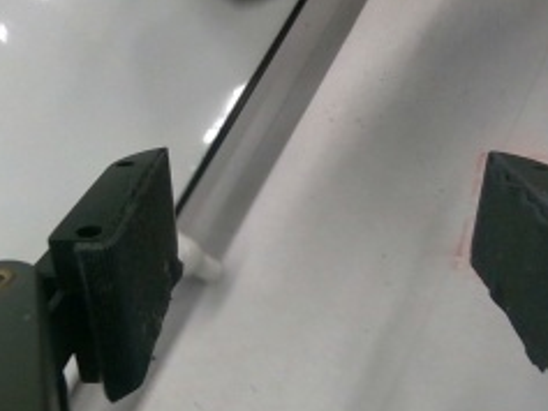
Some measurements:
Comparing the point at <243, 211> and the point at <42, 329>, the smaller distance from the camera belongs to the point at <42, 329>.
A straight line from the point at <139, 65> to the point at <243, 211> would be 65 millimetres long.
From where the picture was taken, the point at <290, 245> is about 185 millimetres away.
The distance between the lens and the point at <132, 165> is 106 millimetres.
Along the camera's viewing axis, the point at <102, 26> is 175 millimetres out.
